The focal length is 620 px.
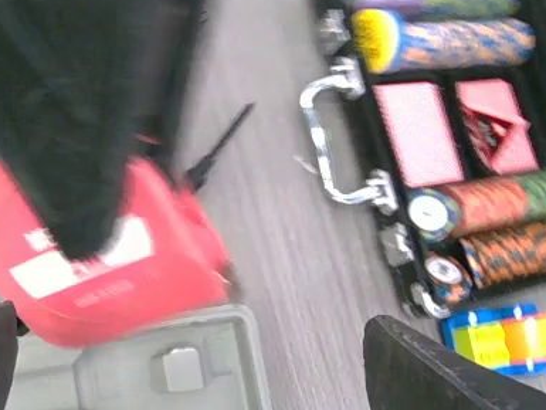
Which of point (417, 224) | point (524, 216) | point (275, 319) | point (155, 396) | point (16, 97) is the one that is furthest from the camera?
point (524, 216)

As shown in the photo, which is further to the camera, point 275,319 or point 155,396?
point 275,319

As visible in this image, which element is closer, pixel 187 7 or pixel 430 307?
pixel 187 7

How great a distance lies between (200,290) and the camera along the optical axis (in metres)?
0.15

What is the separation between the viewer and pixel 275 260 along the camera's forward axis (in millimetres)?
462

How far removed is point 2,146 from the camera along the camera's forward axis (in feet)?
0.44

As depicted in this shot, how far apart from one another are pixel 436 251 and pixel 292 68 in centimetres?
18.9

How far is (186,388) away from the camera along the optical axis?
0.39 metres

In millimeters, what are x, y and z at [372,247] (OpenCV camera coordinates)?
(78, 35, 503)

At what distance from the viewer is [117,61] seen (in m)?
0.12

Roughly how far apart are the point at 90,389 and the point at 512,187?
0.37m

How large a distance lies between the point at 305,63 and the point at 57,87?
418 mm

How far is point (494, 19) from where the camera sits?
596 millimetres

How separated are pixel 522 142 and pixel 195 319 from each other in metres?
0.35

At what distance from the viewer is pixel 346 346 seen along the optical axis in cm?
46.6

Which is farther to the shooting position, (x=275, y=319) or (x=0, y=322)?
(x=275, y=319)

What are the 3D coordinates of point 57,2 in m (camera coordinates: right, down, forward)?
(-0.043, -0.040, 0.121)

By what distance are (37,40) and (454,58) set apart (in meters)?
0.48

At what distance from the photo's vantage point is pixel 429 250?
0.50 meters

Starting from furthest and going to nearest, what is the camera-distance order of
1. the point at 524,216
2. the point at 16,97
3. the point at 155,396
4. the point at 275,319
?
the point at 524,216 > the point at 275,319 > the point at 155,396 > the point at 16,97

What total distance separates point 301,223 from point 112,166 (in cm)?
35.1

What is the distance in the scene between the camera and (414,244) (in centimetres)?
47.5

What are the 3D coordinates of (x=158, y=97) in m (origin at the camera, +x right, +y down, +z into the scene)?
(-0.029, -0.026, 0.151)
